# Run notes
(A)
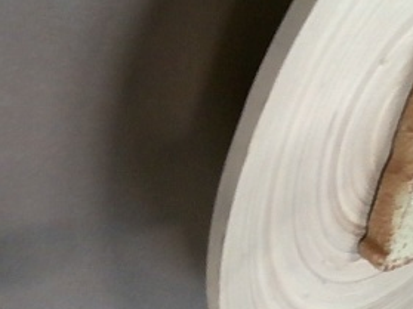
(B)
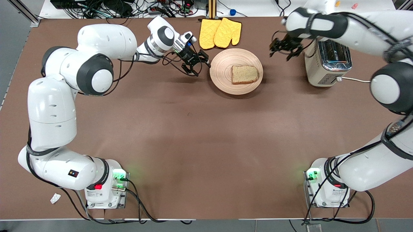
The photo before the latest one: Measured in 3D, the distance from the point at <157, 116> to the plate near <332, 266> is 13.3 centimeters.
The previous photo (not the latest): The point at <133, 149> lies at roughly 19.7 centimeters from the camera.
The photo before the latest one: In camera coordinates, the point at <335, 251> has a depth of 27.8 centimeters.
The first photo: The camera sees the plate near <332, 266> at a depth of 27.9 centimeters.
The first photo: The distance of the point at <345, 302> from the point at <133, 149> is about 15.9 centimeters.
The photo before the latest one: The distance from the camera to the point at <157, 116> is 19.7 centimeters.
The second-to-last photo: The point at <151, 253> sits 22.5 centimeters from the camera.
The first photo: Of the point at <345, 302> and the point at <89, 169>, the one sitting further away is the point at <345, 302>.
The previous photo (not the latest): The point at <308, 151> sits 23.1 centimeters from the camera.
